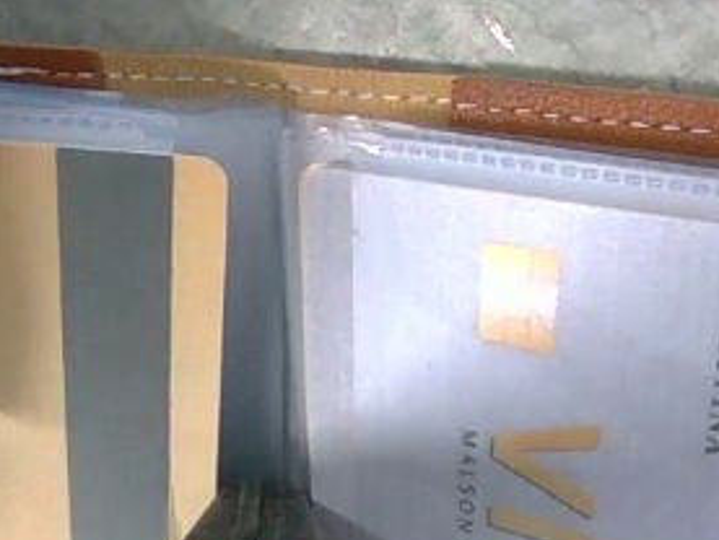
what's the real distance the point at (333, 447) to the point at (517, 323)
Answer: About 29 millimeters
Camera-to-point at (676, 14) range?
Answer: About 115 millimeters
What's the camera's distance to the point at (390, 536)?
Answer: About 131 millimeters
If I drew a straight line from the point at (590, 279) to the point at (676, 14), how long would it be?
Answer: About 28 millimeters
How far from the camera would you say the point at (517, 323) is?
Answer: About 116 millimeters
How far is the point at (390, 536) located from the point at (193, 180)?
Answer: About 47 millimeters
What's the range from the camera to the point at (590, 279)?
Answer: About 111 millimeters
